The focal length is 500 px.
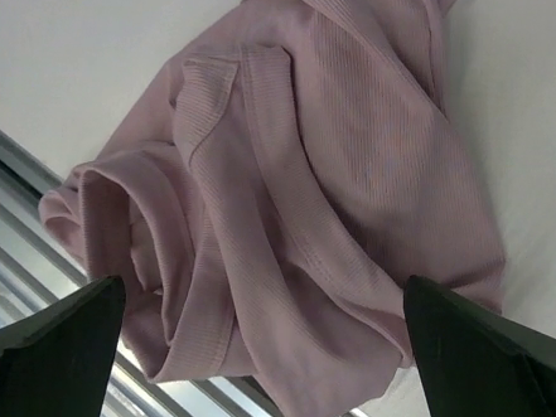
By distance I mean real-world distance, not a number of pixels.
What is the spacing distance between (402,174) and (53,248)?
0.257 meters

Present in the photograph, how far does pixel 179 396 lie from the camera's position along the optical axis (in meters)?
0.322

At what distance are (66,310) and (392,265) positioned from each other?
169 mm

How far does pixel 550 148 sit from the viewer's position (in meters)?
0.236

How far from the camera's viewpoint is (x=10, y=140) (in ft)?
1.190

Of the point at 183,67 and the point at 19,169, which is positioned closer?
the point at 183,67

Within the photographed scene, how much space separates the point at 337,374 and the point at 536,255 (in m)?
0.113

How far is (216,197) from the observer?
221 mm

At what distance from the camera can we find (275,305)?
222 mm

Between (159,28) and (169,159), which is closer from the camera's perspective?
(169,159)

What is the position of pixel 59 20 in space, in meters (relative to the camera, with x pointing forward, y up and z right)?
(0.333, 0.127, -0.148)

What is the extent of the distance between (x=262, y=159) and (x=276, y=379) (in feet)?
0.347

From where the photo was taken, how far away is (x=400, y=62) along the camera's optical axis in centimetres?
22.6

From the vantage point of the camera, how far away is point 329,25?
9.05 inches

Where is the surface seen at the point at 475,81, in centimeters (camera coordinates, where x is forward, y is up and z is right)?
(24.5, 6.2, 9.7)

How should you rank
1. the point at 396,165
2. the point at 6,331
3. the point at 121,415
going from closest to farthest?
the point at 6,331 → the point at 396,165 → the point at 121,415

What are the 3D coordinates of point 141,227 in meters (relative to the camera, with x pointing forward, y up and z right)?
(0.287, -0.011, -0.080)

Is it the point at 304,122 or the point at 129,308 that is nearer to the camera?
the point at 304,122

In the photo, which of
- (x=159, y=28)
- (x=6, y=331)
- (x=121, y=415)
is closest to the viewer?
(x=6, y=331)

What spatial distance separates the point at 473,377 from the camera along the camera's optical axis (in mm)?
102

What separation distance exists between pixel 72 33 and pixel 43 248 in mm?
153

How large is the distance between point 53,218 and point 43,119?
8.3 cm

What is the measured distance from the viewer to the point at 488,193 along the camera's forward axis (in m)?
0.247
